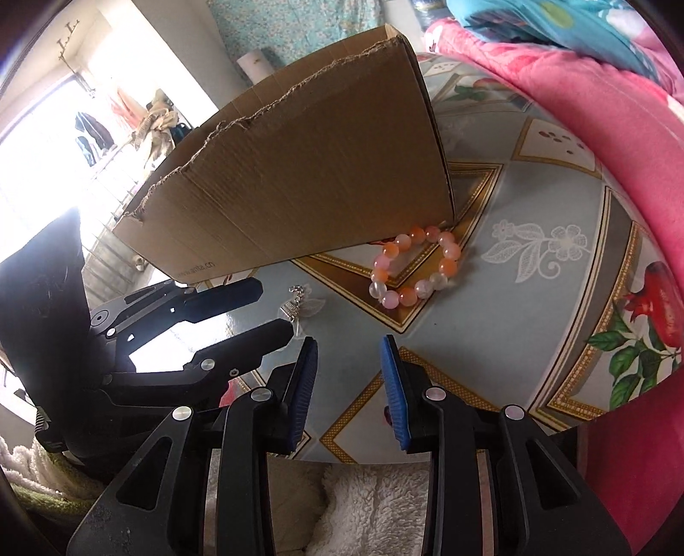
- How far off is point <315, 421> from whoever took this picture? Tell me briefly.
- Somewhere near 12.8 centimetres.
- How far off is point <434, 162> from whoever took this picture? Tell me briefly.
- Somewhere near 11.6 centimetres.
- How far off is point <425, 184> from whoever took this picture? Tell me briefly.
- Somewhere near 12.8 centimetres.
- How far off is point <222, 324> from whoever took this picture? Tell me briefly.
- Somewhere near 20.2 centimetres.
